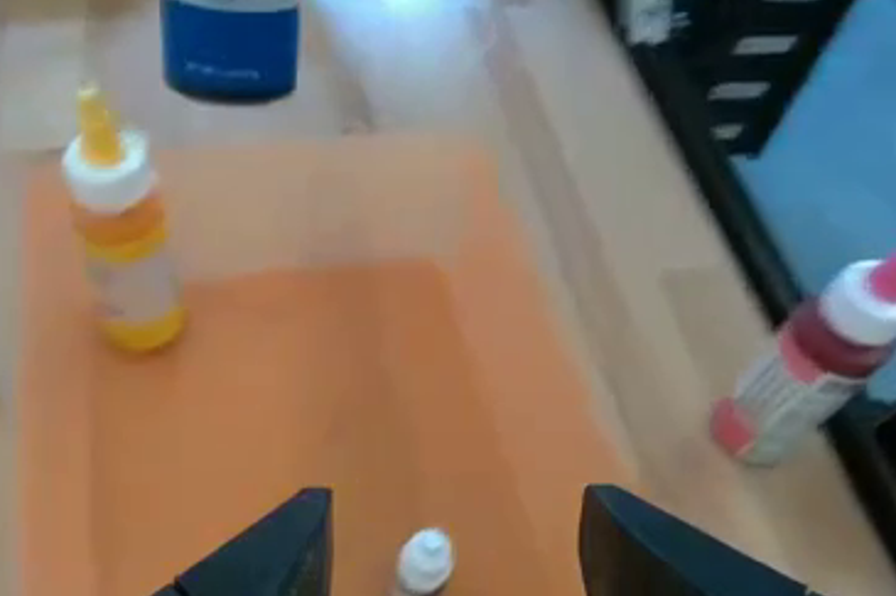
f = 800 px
1. Would pulling the tiny white-capped bottle at pixel (423, 567) toward the red-capped bottle at pixel (843, 327) mean dragging it to the right in the image?
yes
2. Suppose a straight sweep across the picture passes the tiny white-capped bottle at pixel (423, 567) and then the yellow bottle at pixel (119, 212). Does it end on the right or left side?
left
3. From the camera's view, is it untrue that the yellow bottle at pixel (119, 212) is not to the left of the red-capped bottle at pixel (843, 327)?
yes
